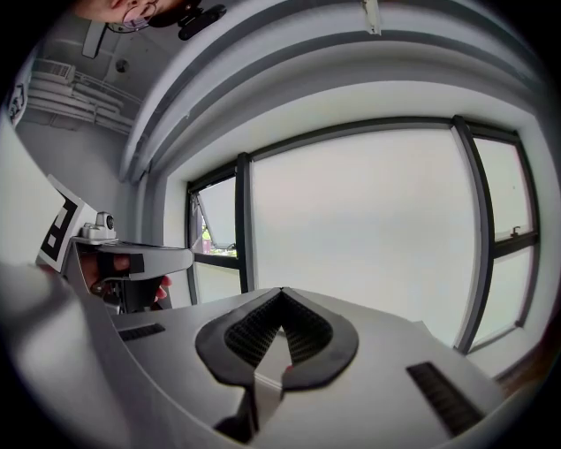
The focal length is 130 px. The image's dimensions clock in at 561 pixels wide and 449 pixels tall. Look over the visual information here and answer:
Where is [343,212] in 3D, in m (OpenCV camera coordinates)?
(0.371, -0.071, 0.744)

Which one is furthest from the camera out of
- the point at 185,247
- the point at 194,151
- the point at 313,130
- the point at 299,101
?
the point at 185,247

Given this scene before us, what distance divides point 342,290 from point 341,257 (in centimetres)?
20.6

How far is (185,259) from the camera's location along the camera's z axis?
5.18 inches

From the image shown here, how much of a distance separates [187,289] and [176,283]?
16.9 cm

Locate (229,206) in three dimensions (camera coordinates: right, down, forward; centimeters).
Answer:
(-50.4, -17.8, 126.1)

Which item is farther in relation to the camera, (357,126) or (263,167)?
(263,167)

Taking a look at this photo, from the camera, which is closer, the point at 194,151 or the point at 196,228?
the point at 194,151

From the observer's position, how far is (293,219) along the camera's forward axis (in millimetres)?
884

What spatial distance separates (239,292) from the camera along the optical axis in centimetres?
105.8

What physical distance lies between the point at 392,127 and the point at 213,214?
5.777 ft

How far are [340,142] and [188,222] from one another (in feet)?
5.46

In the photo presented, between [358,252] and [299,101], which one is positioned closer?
[299,101]

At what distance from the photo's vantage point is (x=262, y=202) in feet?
3.28

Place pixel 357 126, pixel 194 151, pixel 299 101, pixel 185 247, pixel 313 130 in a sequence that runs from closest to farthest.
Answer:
pixel 299 101 → pixel 357 126 → pixel 313 130 → pixel 194 151 → pixel 185 247

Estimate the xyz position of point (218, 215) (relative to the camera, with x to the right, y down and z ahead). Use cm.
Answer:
(-67.1, -10.0, 137.2)

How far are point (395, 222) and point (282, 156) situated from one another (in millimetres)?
869

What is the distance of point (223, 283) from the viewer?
115.2 centimetres

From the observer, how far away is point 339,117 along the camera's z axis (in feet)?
2.08

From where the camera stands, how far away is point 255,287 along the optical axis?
3.200 feet

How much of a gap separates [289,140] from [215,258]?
114.9 cm

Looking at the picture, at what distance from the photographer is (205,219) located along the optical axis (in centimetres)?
151.0

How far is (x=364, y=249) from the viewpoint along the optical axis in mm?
679
